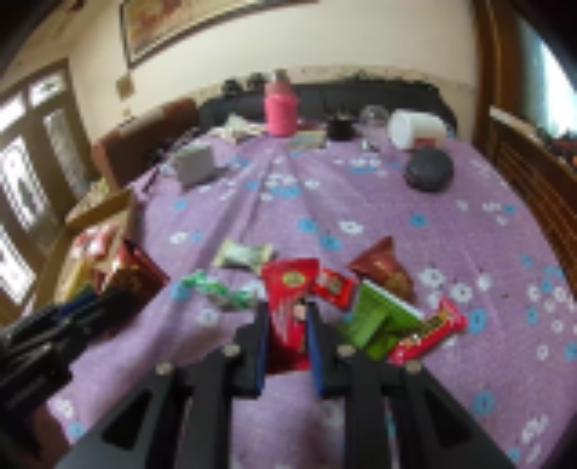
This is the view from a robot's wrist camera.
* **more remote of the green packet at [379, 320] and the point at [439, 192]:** The point at [439, 192].
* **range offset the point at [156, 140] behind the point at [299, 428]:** 114.3 cm.
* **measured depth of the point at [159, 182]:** 41.6 cm.
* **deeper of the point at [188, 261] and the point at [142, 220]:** The point at [142, 220].
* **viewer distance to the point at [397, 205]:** 25.5 cm.
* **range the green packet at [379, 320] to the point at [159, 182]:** 48.4 cm.
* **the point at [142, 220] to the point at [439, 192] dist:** 47.6 cm.
